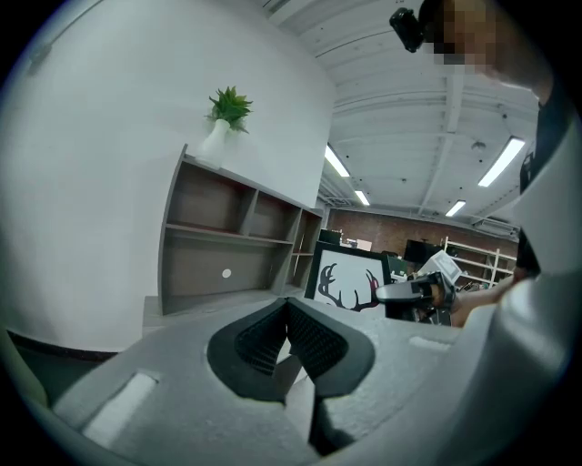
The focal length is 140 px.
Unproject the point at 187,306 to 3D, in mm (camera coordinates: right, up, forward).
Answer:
(-430, -318, 456)

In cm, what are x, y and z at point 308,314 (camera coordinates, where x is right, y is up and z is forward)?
(1.2, -5.3, 7.9)

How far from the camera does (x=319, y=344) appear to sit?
0.067 m

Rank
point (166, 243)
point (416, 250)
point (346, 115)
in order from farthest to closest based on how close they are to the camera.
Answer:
point (416, 250), point (346, 115), point (166, 243)

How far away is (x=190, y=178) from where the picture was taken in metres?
0.458

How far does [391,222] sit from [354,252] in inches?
236.58

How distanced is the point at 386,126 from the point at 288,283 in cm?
256.8

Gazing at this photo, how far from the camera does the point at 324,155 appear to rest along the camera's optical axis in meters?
1.133

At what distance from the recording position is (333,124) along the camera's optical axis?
1.910 metres

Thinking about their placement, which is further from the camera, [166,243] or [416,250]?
[416,250]

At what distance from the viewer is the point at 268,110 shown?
2.125 feet

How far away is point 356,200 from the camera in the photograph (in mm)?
4926

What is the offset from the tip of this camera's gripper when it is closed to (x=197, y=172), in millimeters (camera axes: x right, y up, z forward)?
(-358, 275, 330)

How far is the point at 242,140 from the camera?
23.18 inches

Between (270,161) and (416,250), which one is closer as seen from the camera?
(270,161)

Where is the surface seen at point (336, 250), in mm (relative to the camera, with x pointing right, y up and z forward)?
(88, -38, 254)

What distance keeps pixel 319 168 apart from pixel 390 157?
2338 mm

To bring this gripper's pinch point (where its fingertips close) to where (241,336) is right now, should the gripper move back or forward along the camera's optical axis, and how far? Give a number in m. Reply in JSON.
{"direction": "back", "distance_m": 0.052}

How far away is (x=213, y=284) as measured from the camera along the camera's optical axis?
60.9cm

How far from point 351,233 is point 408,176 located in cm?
329.7

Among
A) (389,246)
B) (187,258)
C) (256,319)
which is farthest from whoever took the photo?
(389,246)

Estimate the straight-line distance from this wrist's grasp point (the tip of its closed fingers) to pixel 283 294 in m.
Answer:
0.799

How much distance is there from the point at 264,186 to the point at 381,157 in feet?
9.475

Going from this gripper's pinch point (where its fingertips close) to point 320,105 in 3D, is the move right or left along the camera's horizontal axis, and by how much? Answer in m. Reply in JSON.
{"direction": "right", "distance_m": 0.271}

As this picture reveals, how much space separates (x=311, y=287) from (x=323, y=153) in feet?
4.004

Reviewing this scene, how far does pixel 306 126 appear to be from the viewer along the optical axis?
90.4cm

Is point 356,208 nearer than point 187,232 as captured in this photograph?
No
